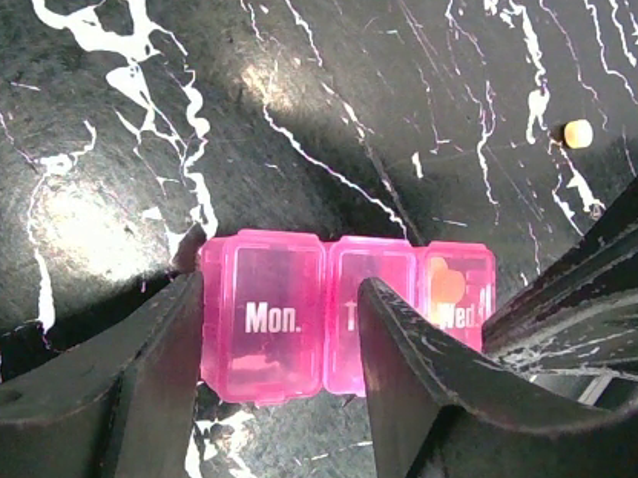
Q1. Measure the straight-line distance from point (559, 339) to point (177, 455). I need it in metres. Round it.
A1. 0.09 m

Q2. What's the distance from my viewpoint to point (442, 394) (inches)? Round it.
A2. 3 in

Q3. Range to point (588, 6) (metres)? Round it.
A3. 0.24 m

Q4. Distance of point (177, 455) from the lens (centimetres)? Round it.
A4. 12 cm

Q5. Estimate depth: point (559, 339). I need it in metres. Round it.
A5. 0.15 m

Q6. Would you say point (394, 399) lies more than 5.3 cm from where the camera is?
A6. yes

